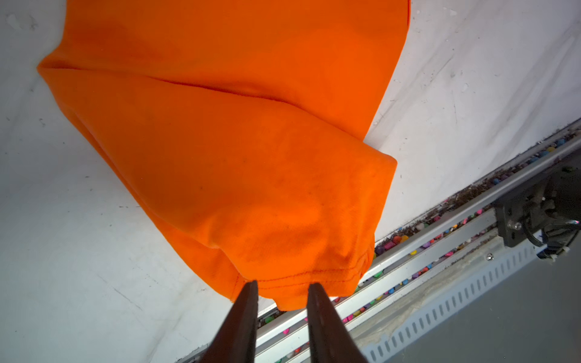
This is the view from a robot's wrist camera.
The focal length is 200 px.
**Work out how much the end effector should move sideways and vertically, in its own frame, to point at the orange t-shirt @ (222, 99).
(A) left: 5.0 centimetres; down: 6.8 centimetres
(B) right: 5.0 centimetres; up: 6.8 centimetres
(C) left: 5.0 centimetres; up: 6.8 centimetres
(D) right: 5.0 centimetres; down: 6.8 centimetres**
C

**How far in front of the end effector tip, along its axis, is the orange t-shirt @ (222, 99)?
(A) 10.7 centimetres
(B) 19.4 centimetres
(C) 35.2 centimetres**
A

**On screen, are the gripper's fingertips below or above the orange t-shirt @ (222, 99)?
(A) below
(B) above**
A

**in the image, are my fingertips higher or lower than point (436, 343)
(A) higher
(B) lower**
A

